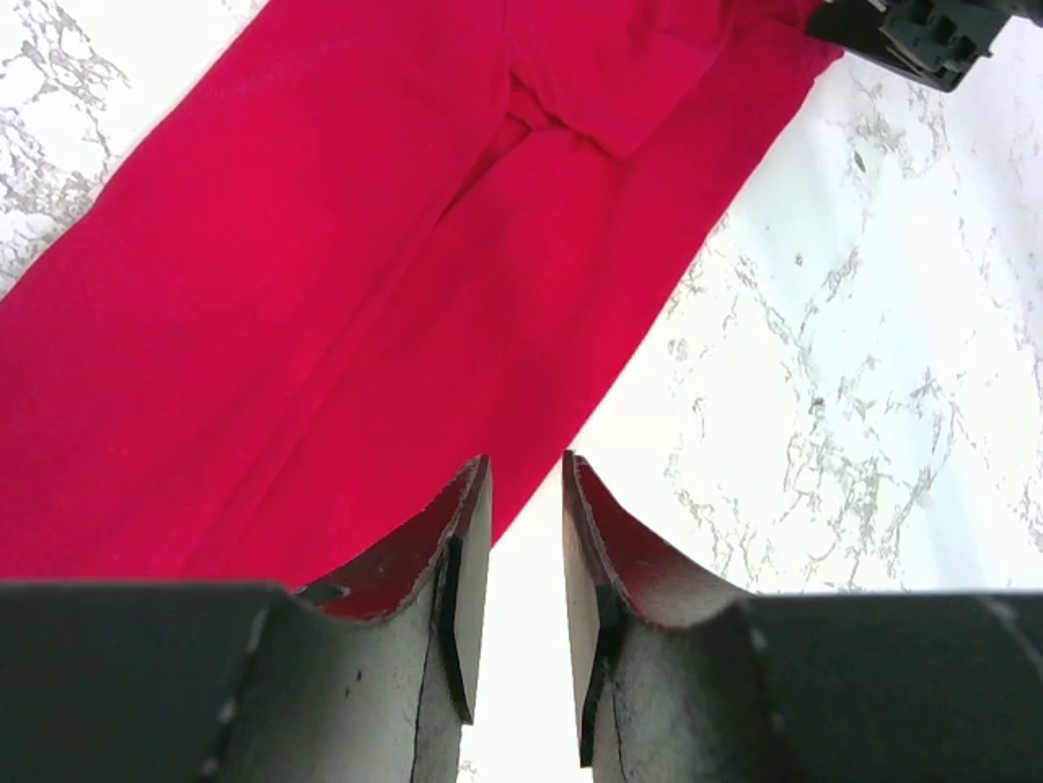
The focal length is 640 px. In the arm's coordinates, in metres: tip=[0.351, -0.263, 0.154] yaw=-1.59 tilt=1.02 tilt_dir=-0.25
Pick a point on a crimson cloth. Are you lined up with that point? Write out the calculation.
Crimson cloth: at (382, 261)
Spot straight below the gripper: (416, 466)
Gap right in the image ≈ -0.017 m
Gap up in the image ≈ 0.086 m
Image right, in the arm's axes = (cos(yaw), sin(yaw)) = (cos(-1.59), sin(-1.59)) = (-0.019, -1.000)
Image up, in the arm's axes = (-sin(yaw), cos(yaw)) = (1.000, -0.019)
Move = gap right × image right + gap up × image up = -0.017 × (-0.019, -1.000) + 0.086 × (1.000, -0.019) = (0.086, 0.015) m
New position = tip + move = (0.351, -0.263) + (0.086, 0.015) = (0.437, -0.248) m
Distance to move = √(0.086² + 0.015²) = 0.087 m
Lined up (within 0.02 m)? 0.087 ≥ 0.02, so no
